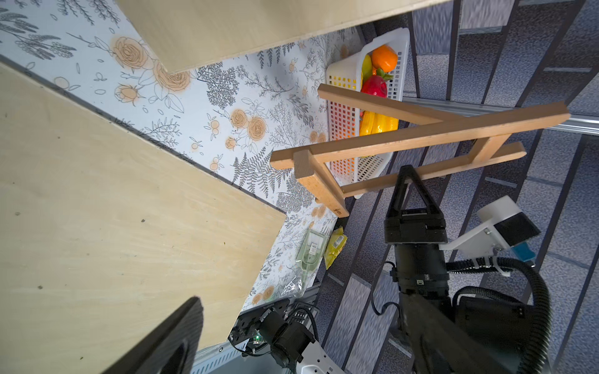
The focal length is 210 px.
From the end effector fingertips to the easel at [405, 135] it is 162 millimetres.
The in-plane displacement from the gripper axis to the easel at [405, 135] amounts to 93 millimetres to the right and 40 millimetres up.
